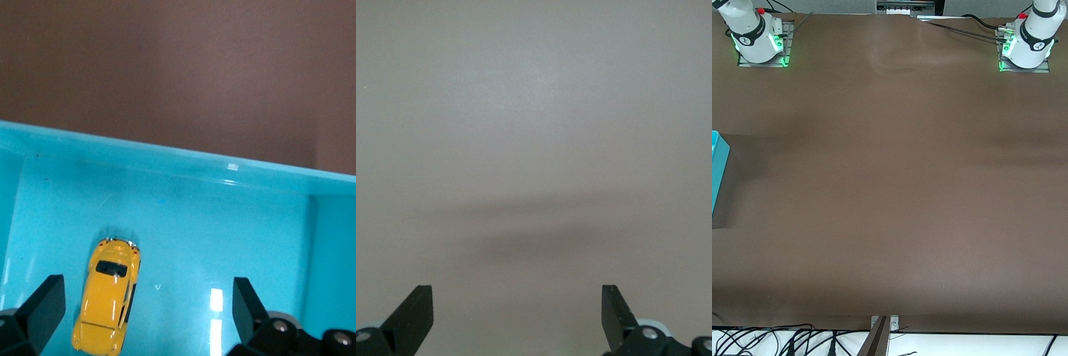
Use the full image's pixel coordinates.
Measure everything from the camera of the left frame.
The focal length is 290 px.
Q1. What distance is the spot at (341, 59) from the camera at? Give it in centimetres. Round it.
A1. Approximately 30 centimetres.

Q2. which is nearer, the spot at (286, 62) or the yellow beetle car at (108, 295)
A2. The nearer one is the yellow beetle car at (108, 295).

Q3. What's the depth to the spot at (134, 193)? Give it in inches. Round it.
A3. I'd say 11 inches.

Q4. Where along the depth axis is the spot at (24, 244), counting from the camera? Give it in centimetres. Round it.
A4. Depth: 28 centimetres.

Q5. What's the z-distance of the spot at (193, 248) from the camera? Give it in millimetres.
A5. Close to 282 millimetres.

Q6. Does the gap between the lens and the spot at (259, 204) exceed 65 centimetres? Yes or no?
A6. No

